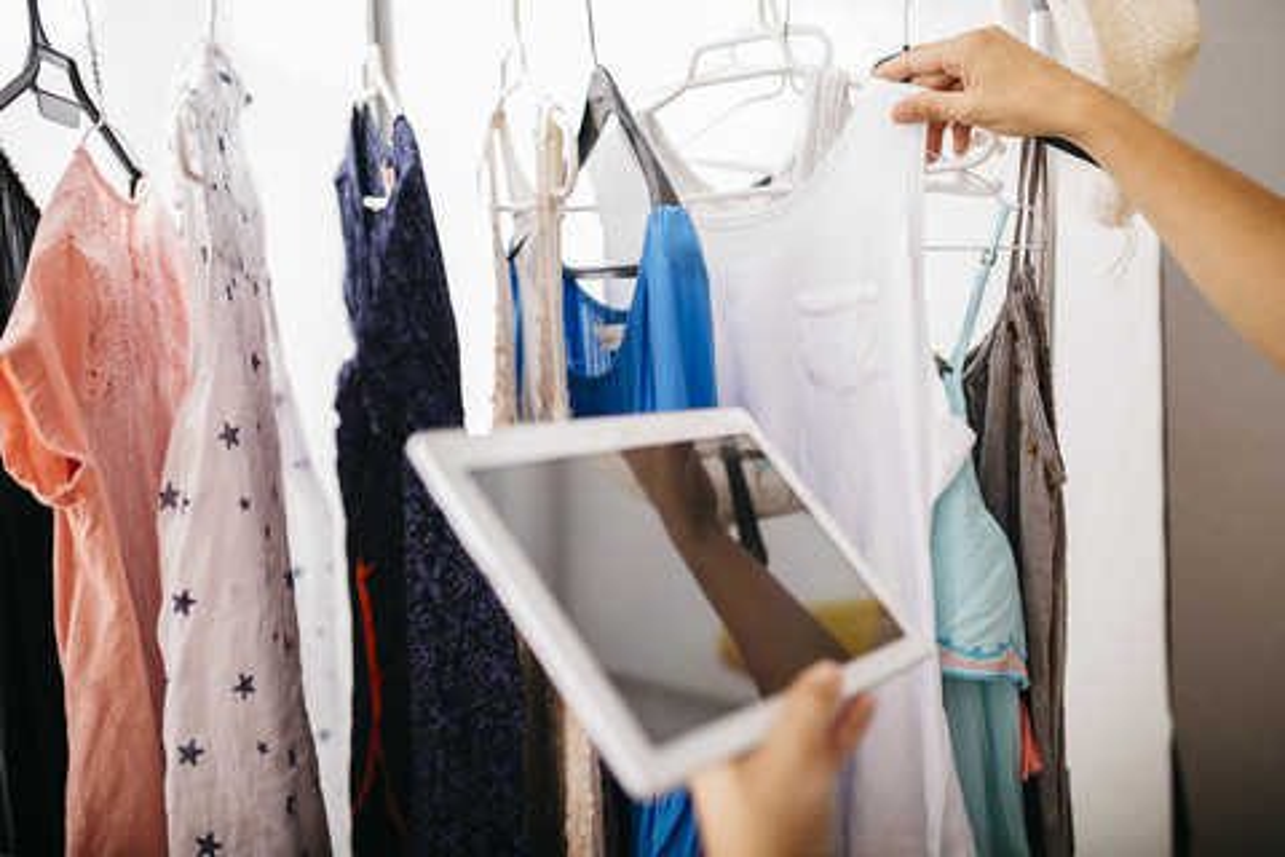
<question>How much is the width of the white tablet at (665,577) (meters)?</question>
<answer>0.171 meters</answer>
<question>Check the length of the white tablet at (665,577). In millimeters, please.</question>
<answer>258 millimeters</answer>
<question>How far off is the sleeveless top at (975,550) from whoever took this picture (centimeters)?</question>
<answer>64.0 centimeters</answer>
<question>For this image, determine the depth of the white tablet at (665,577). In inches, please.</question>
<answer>15.1 inches</answer>
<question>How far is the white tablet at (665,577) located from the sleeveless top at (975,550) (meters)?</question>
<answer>0.371 meters</answer>
